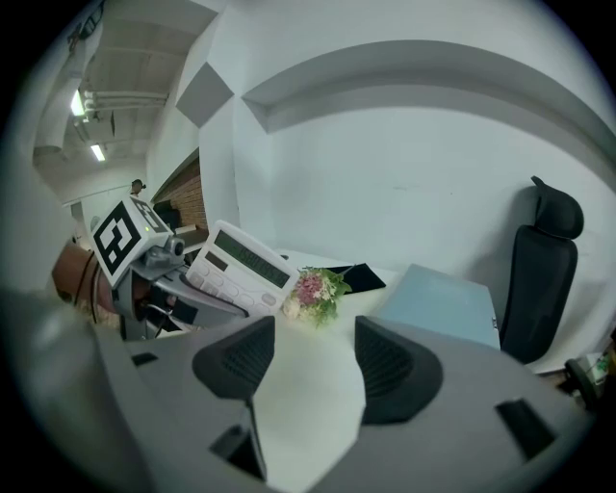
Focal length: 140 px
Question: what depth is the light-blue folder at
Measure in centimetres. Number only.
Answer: 24.1

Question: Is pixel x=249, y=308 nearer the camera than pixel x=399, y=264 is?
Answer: Yes

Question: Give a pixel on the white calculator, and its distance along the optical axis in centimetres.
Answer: x=238, y=267, 14.4 cm

